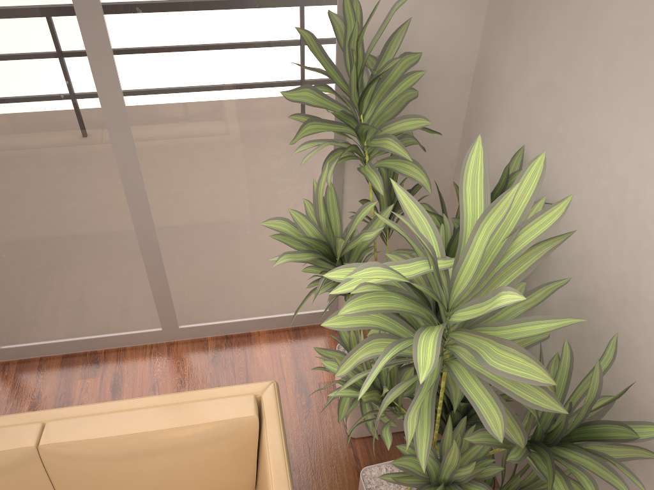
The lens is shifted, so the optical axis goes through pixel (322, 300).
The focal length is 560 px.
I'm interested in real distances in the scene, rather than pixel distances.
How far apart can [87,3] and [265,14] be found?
0.67 meters

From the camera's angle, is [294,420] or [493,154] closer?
[493,154]

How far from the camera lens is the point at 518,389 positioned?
1.25 metres

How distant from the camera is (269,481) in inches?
78.7

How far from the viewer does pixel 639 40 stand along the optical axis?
61.6 inches

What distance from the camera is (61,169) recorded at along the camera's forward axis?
258cm

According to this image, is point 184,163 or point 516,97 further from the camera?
point 184,163

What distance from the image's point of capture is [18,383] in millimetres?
3254

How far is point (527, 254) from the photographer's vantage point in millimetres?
1177

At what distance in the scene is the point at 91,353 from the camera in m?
3.42

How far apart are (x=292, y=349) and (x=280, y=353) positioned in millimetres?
81

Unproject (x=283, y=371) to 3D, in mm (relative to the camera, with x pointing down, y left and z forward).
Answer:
(424, 232, 3346)

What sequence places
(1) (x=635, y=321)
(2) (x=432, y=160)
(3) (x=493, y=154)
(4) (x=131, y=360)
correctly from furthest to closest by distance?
(4) (x=131, y=360), (2) (x=432, y=160), (3) (x=493, y=154), (1) (x=635, y=321)

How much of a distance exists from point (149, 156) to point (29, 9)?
28.3 inches

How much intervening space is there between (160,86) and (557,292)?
182 centimetres

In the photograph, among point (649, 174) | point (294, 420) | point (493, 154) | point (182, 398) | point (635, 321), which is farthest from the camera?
point (294, 420)

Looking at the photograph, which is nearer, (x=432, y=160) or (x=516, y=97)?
(x=516, y=97)

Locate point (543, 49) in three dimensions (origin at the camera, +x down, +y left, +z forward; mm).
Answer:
(-902, -796, 2029)

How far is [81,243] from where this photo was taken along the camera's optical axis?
2.88 metres

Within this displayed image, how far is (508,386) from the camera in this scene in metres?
1.27

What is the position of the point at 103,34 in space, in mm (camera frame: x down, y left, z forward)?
(-1044, 862, 2213)

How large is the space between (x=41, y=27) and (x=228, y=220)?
116cm

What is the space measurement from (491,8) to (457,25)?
0.15 meters
